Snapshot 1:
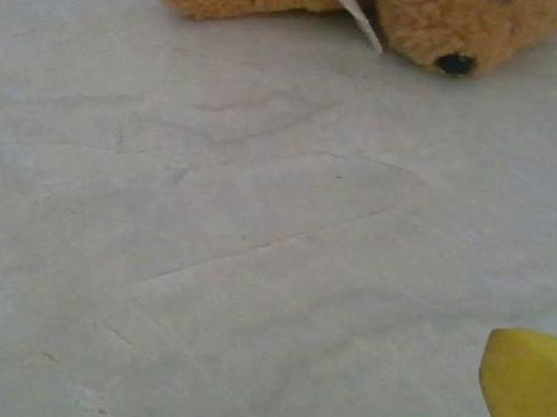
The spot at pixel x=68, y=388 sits 15.5 centimeters from the camera.
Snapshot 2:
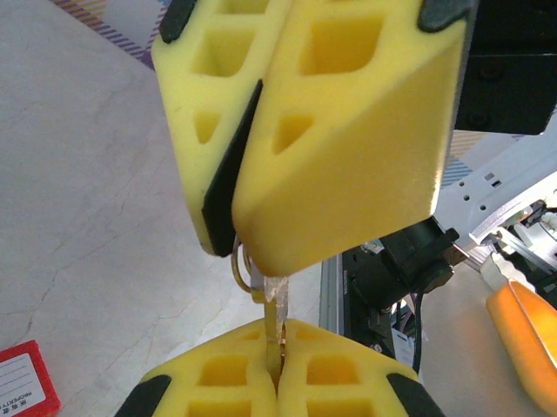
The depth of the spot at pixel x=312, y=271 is 44.2 centimeters.
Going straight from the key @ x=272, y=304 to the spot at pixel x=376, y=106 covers 4.2 centimeters.
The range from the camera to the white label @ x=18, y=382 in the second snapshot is 18.9 centimeters.
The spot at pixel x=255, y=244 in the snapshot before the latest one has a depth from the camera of 19.1 centimeters.
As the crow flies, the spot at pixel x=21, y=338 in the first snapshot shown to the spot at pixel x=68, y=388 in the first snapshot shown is 2.7 centimeters.
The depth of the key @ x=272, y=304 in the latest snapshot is 6.7 centimeters.
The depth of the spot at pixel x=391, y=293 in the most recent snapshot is 41.9 centimeters.
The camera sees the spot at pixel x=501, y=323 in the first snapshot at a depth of 17.0 centimeters.
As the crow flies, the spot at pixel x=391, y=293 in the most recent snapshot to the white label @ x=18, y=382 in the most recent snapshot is 36.8 centimeters.
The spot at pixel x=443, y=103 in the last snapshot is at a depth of 4.3 centimeters.
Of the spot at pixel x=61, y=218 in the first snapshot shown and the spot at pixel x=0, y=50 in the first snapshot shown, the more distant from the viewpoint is the spot at pixel x=0, y=50 in the first snapshot shown.
